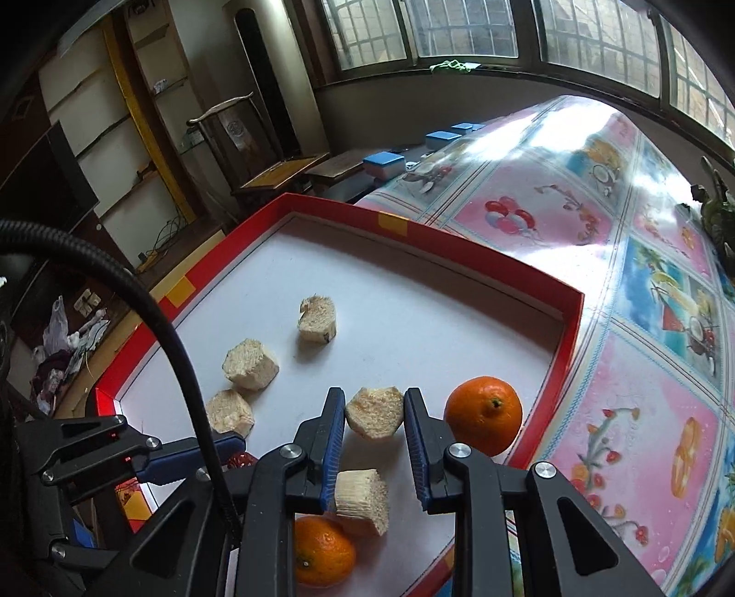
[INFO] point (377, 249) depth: 20.9cm.
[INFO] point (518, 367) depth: 13.6cm.
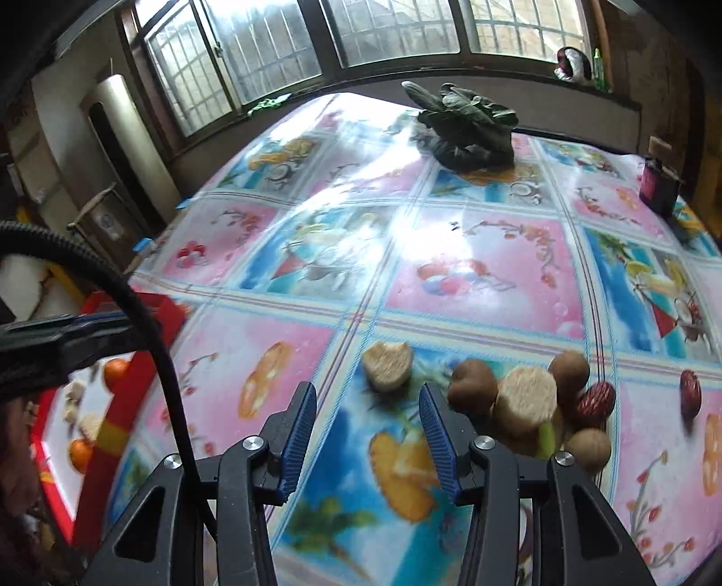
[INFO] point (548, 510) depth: 5.0cm.
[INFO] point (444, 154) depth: 28.2cm.
